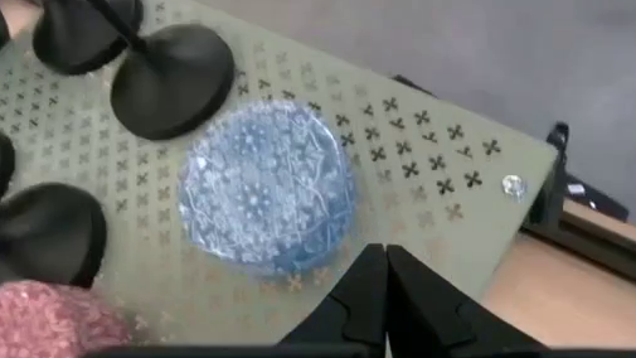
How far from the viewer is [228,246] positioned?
0.146m

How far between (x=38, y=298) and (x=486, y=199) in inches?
6.34

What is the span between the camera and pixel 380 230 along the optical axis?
0.515 feet

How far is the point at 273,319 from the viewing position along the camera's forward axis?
0.503 ft

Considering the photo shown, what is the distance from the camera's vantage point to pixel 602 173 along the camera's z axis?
105.5 cm

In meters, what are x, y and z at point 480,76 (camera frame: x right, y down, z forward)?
(0.520, -0.328, 1.277)

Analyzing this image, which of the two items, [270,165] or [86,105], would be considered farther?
[86,105]

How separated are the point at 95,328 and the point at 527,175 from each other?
0.544 feet

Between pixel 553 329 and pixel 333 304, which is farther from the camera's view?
pixel 553 329

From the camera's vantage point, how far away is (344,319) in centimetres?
6.5

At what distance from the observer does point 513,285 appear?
256 mm

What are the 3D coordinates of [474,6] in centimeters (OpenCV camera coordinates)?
(53.9, -59.1, 138.3)

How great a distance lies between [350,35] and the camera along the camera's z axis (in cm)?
147.9

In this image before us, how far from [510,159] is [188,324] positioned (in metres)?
0.143

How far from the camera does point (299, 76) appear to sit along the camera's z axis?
0.199 meters

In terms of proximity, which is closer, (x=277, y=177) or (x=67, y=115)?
(x=277, y=177)

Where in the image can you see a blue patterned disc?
(272,202)

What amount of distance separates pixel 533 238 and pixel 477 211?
14.1cm
